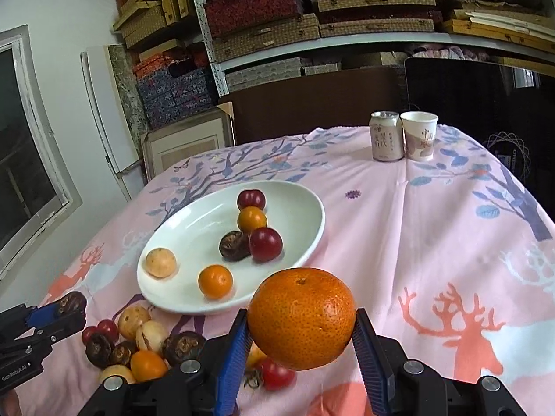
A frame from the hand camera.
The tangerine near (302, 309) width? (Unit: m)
0.04m
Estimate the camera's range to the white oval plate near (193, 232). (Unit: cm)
39cm
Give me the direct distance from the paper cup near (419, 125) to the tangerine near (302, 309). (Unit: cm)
45cm
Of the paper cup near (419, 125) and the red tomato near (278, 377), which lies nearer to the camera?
the red tomato
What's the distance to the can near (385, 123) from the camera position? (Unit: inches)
17in
